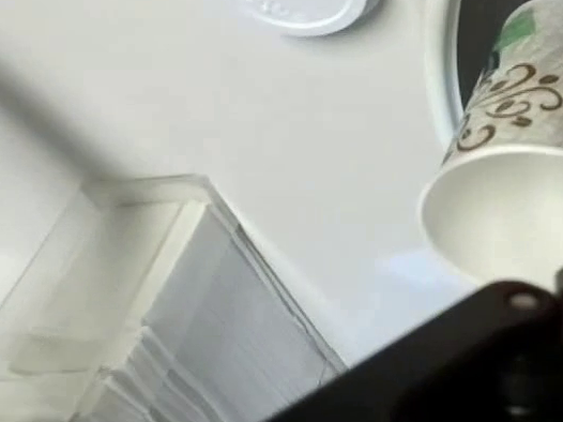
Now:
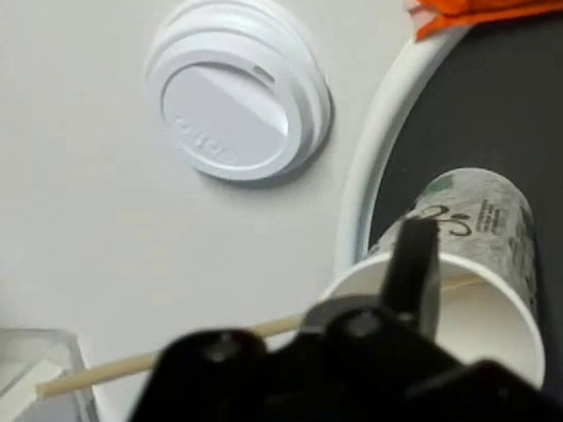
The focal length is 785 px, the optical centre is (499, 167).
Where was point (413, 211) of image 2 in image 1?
[498, 70]
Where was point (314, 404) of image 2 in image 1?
on the gripper
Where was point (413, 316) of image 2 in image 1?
on the gripper
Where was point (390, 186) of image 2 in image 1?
[468, 23]
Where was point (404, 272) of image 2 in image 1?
on the gripper
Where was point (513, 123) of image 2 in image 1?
out of view
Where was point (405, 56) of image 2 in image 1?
out of view
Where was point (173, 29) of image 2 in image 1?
out of view
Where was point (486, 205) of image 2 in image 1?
out of view
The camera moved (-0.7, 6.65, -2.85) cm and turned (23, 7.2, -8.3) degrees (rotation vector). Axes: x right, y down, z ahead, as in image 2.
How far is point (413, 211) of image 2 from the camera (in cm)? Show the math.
Match in image 1: (498, 70)
Lens distortion: small
Without the rotation = (498, 70) rotated by (-23, -7.2, 8.3) degrees = (387, 385)
Parallax in y = 385 − 211 = 174 px
Pixels from centre = 385 − 167 = 218 px
Depth = (focal length × move down − pixels from centre × move ahead) / parallax = (785 × 6.65 − 218 × (-2.85)) / 174 = (5220.25 − (-621.3)) / 174 = 5841.55 / 174 = 33.6 cm
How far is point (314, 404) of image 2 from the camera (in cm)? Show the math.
Match in image 1: it moves with the camera, so can't triangulate
Depth by eye ≈ 11.2 cm
